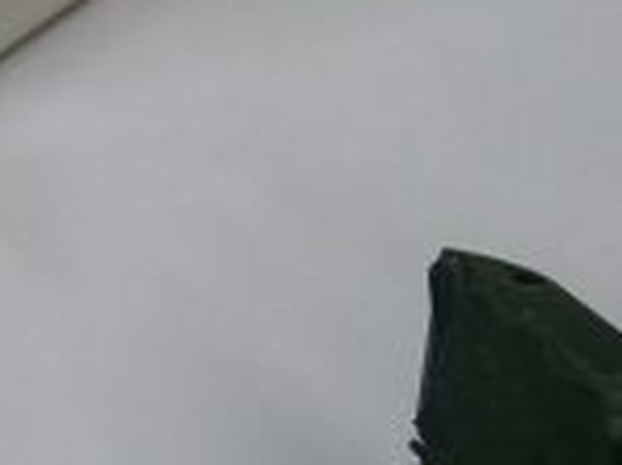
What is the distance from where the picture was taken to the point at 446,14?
0.31 m

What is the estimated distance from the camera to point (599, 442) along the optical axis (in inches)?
3.03

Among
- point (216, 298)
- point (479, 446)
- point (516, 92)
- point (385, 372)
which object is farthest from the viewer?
point (516, 92)

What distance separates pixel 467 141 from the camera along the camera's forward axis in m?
0.27

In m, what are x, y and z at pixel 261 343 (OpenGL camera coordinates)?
(-0.013, -0.029, -0.234)

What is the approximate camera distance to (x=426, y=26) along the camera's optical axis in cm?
30.4

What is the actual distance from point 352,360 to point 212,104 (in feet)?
0.36

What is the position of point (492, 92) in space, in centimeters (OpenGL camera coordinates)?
(5.0, 4.1, -27.8)

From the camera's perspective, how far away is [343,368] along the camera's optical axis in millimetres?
226

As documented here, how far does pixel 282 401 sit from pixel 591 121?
0.12 metres

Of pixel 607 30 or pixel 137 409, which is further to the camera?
pixel 607 30

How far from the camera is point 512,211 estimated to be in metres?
0.25

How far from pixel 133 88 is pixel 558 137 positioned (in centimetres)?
13.8

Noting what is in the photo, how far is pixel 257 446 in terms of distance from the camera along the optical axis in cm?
21.5

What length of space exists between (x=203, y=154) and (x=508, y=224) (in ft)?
0.31

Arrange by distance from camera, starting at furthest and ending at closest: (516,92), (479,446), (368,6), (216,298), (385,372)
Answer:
(368,6) > (516,92) > (216,298) > (385,372) > (479,446)

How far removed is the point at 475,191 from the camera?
0.26 meters

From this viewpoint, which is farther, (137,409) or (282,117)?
(282,117)

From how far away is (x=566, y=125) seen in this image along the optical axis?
265 millimetres

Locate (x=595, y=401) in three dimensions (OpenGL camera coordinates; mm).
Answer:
(22, -13, -78)

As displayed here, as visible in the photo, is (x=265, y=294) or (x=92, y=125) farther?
(x=92, y=125)

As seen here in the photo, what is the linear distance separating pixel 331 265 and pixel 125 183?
76mm
